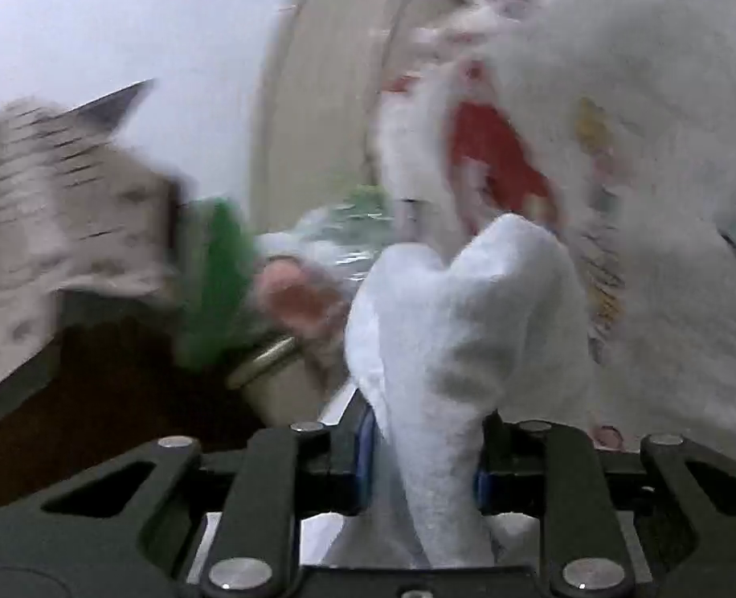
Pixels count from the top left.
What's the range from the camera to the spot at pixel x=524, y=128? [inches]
21.0
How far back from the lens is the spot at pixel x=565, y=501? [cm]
7.3
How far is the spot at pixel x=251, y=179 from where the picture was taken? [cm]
105.7
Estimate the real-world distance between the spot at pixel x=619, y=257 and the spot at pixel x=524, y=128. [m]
0.162
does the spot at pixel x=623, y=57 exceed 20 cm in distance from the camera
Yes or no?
yes
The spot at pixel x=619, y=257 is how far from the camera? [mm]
457
